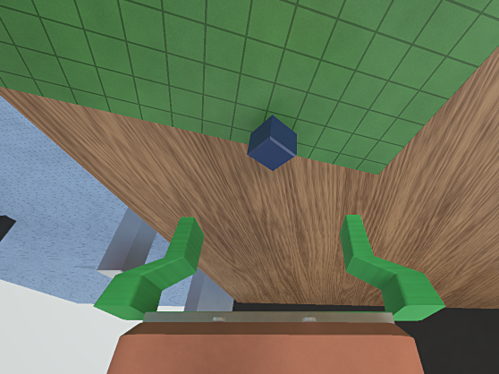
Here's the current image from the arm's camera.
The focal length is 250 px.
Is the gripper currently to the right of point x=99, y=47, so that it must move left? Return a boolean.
true
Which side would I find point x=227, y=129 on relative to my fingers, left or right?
left
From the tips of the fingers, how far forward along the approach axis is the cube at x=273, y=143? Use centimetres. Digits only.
5.4
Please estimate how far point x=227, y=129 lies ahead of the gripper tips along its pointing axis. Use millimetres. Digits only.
80
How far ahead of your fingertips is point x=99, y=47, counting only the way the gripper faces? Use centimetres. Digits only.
8.1
